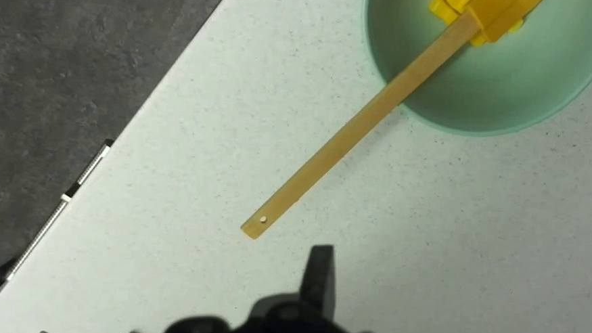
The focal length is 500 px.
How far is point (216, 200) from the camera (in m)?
0.53
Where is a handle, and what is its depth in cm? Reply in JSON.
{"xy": [463, 30], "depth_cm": 35.8}
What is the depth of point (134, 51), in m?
1.41
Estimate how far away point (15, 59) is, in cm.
144.5
